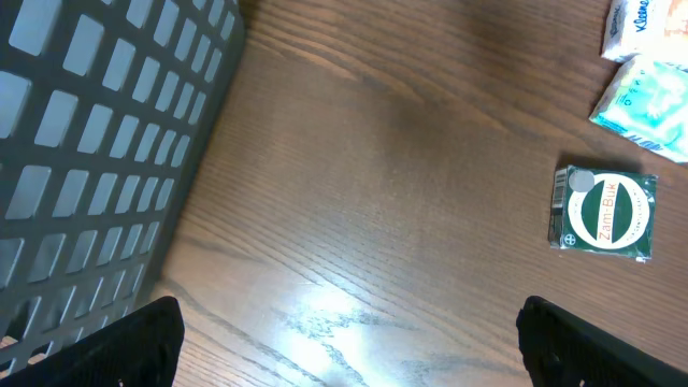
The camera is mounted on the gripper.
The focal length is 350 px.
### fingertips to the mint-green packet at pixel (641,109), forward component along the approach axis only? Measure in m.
0.184 m.

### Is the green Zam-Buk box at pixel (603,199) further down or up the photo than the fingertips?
Up.

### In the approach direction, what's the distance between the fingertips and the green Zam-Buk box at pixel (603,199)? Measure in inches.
6.2 in.

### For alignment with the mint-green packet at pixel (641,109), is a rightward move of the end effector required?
Yes.

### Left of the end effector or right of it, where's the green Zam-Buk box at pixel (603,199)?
Right.

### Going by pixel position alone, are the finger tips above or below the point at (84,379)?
Above.

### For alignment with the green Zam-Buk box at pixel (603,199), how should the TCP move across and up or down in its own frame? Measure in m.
0.191 m right / 0.044 m down.

